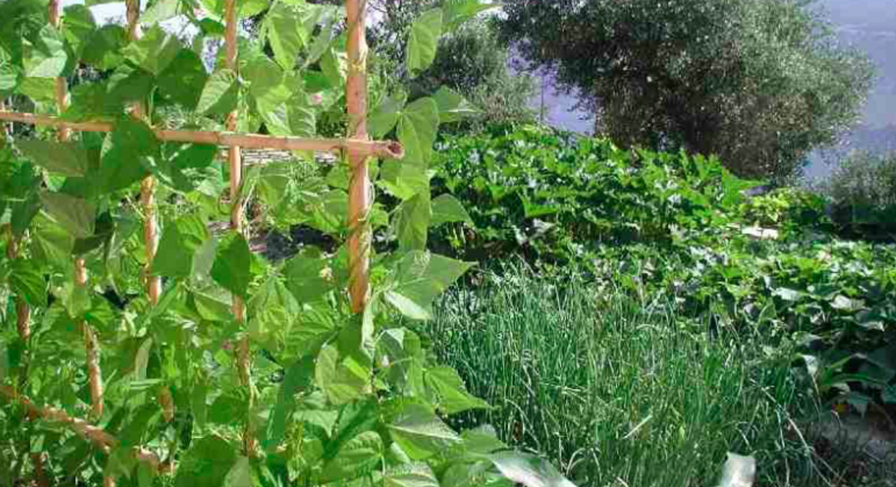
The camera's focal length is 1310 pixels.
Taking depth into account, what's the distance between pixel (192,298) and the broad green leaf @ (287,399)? Roughly 0.20 m
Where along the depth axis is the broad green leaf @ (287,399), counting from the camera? Roughly 1.67 m
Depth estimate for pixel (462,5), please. Roughly 1.71 m
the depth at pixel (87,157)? Roughly 1.79 m
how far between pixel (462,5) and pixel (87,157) Roughly 0.55 m
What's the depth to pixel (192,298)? Roughly 1.75 m
